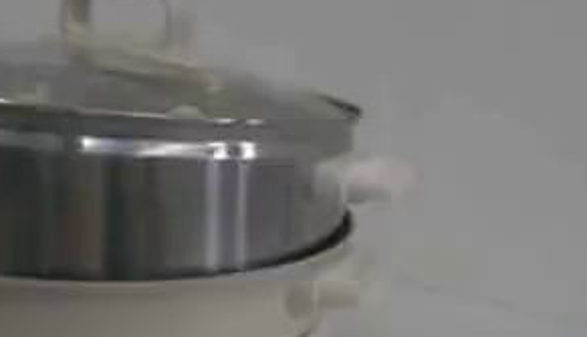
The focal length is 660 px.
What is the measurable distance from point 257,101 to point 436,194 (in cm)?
39.5

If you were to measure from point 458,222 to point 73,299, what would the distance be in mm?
484

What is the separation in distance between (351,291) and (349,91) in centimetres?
41.9

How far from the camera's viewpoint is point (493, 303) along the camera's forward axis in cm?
68.7

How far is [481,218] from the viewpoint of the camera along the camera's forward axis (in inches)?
27.12

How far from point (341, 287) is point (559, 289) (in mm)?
406

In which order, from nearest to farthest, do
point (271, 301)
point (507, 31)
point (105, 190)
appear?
point (105, 190), point (271, 301), point (507, 31)

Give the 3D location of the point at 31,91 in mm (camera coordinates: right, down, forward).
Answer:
(-113, -33, 310)

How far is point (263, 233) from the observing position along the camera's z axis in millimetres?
328

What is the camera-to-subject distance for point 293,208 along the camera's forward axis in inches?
13.33

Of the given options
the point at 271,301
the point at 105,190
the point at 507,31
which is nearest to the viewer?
the point at 105,190

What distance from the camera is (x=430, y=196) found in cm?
71.0

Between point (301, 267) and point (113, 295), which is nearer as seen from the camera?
point (113, 295)

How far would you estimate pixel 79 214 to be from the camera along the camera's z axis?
0.293m

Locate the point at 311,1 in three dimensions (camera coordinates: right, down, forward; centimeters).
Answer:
(2.3, -18.6, 75.2)

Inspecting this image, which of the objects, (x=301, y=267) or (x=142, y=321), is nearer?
(x=142, y=321)

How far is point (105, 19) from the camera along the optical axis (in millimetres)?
864

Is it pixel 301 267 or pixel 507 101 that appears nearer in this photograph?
pixel 301 267

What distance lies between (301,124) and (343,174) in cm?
3.8

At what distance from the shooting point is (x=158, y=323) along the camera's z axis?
31.4 centimetres

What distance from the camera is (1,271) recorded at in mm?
296

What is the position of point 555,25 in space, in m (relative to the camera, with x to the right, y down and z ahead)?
(0.262, -0.144, 0.634)

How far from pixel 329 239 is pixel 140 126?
0.129 meters
